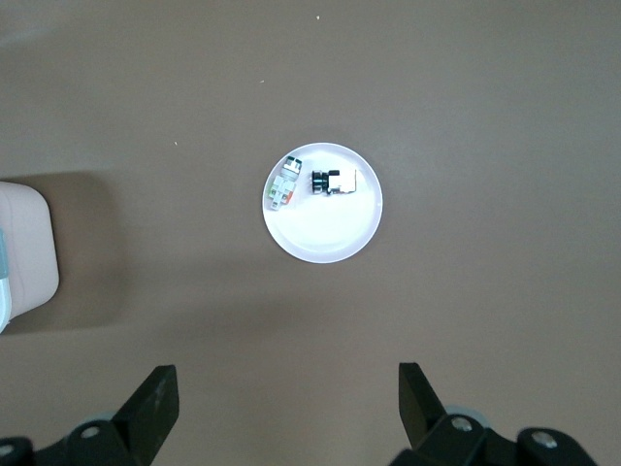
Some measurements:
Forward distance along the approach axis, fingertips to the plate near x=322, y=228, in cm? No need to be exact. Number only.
44
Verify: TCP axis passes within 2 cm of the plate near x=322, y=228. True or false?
False
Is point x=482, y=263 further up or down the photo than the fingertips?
Up
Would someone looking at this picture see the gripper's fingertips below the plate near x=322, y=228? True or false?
True
